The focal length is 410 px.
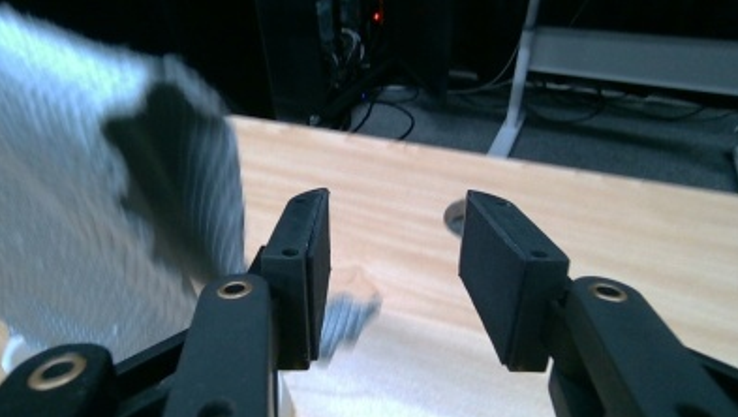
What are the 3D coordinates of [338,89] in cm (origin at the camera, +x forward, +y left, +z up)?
(164.0, 12.1, 47.9)

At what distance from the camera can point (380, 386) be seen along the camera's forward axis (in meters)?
0.21

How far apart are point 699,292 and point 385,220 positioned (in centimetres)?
19.9

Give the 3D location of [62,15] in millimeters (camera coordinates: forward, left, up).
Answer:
(1092, 832, 524)

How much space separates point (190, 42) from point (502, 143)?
3.566 feet

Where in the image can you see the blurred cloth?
(59, 190)

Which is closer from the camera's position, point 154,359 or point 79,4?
point 154,359

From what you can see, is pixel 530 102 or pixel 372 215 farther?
pixel 530 102

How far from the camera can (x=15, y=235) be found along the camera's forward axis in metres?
0.12

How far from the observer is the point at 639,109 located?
1.57 metres

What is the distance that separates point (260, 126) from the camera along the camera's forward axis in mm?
438

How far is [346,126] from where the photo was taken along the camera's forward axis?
1.66 m

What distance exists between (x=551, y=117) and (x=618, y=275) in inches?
58.77

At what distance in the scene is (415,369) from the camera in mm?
219

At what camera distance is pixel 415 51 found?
5.309ft

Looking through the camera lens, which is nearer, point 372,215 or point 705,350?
point 705,350

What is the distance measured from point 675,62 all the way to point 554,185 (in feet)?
3.96

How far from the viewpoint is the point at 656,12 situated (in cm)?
139.7
